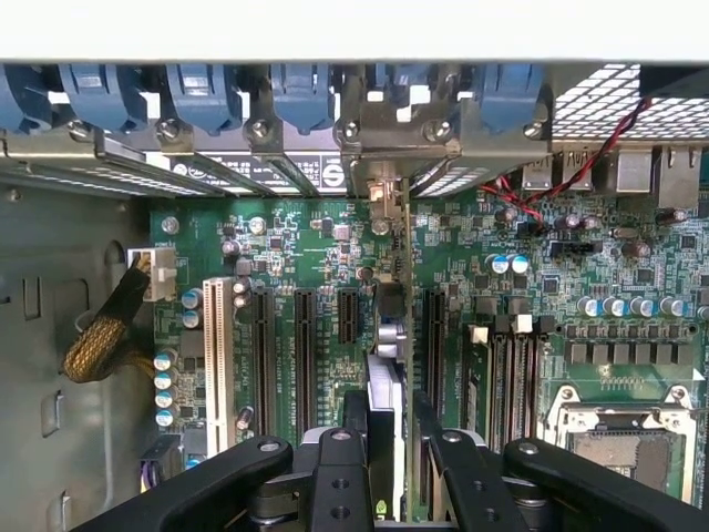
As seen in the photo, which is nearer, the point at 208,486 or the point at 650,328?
the point at 208,486

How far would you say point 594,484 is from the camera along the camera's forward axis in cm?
8.6

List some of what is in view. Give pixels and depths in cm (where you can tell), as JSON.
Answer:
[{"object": "gpu", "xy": [390, 334]}, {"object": "motherboard", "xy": [532, 278], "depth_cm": 21.0}]

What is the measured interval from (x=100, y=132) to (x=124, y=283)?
76 millimetres

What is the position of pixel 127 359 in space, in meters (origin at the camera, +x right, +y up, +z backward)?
(-0.102, -0.040, -0.196)

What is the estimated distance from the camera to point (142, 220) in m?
0.213

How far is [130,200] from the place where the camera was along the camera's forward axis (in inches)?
7.87

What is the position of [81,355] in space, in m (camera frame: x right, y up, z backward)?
(-0.091, -0.028, -0.144)

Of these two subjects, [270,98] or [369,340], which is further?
[369,340]

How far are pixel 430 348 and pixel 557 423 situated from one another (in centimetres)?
7.4

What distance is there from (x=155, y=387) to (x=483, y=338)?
0.165m

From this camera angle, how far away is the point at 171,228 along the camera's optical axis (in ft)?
0.682

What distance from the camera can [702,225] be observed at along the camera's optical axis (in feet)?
0.682

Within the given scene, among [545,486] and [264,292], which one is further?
[264,292]

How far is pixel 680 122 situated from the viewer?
13.6 cm

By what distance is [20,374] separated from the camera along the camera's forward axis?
0.138m

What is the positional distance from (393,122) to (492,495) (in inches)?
3.10

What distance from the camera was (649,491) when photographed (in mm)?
83
